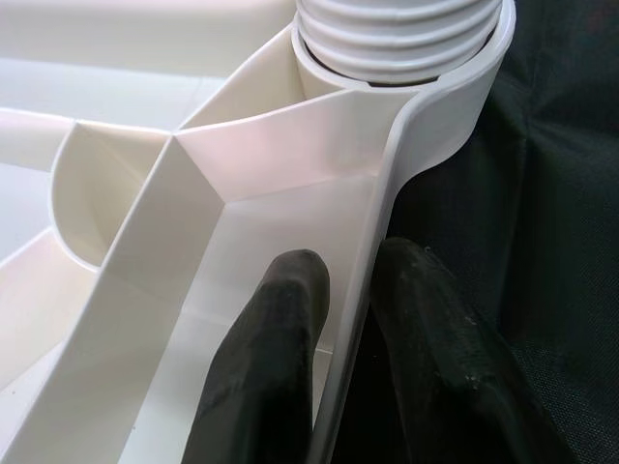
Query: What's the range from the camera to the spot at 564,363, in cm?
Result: ~9.8cm
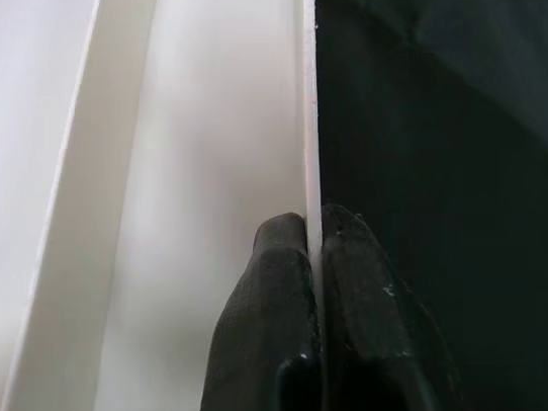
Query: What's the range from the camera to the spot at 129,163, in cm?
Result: ~16.3cm
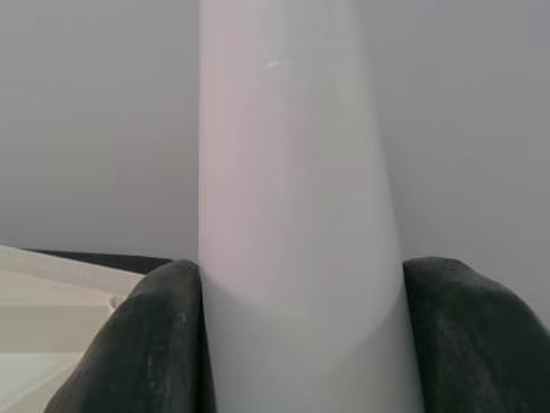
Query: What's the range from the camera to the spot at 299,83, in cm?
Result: ~9.0cm
